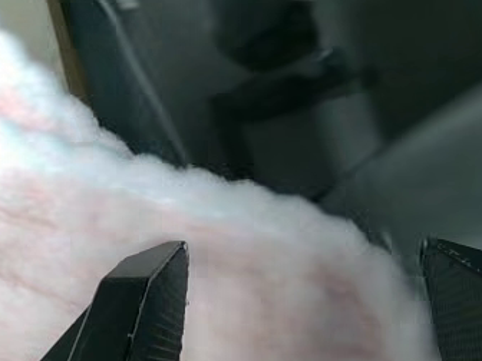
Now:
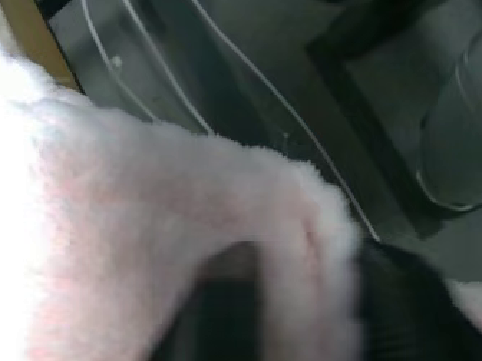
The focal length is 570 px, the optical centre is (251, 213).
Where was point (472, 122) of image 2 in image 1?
[359, 219]
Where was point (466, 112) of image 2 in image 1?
[356, 209]
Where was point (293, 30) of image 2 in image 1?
[202, 80]
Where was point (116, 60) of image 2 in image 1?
hidden
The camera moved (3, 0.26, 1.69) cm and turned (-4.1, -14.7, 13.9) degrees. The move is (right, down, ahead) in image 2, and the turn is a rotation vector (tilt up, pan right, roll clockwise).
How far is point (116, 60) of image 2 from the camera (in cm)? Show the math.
Match in image 1: hidden, so can't triangulate
Depth by eye ≈ 89.8 cm
